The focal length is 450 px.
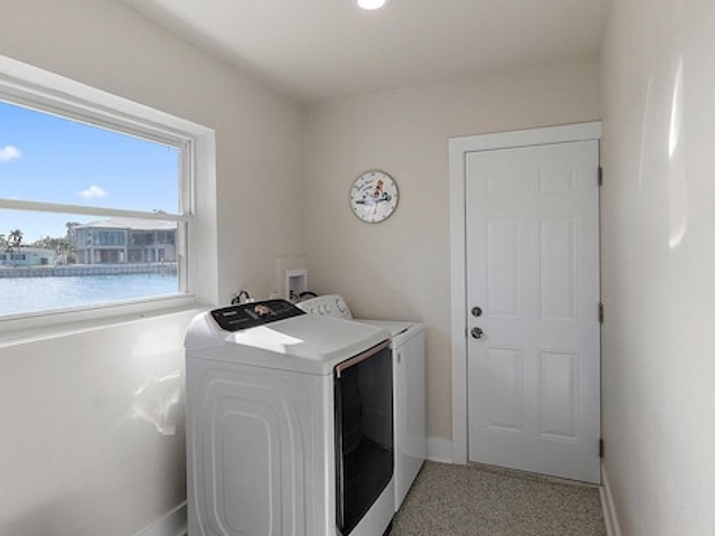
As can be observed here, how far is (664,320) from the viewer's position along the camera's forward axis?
119cm

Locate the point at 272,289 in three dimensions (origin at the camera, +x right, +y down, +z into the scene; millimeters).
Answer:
(-564, 142, 2932)

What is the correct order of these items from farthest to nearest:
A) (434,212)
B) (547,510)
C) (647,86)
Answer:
1. (434,212)
2. (547,510)
3. (647,86)

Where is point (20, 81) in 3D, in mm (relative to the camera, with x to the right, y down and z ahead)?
(-1265, -701, 1602)

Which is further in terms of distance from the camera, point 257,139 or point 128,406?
point 257,139

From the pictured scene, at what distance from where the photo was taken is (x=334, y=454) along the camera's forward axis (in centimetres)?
168

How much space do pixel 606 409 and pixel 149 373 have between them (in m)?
2.35

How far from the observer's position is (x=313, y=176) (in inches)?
129

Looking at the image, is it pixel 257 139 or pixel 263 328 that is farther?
pixel 257 139

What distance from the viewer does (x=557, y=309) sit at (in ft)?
8.88

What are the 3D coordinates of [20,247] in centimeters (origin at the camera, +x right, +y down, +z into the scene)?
(-130, -8, 167)

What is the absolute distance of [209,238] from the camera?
8.03 ft

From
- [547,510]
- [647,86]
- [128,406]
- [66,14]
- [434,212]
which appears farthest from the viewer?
[434,212]

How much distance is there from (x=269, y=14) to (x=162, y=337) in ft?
5.20

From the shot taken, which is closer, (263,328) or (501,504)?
(263,328)

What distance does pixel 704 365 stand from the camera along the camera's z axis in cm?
88

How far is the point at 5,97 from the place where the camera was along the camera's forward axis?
160 centimetres

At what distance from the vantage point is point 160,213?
2.23m

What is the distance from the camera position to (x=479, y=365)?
2.89 m

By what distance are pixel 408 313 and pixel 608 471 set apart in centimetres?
138

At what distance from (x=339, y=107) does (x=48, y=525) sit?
2.81m

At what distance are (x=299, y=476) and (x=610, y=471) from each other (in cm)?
168

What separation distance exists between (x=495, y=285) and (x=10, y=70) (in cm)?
261
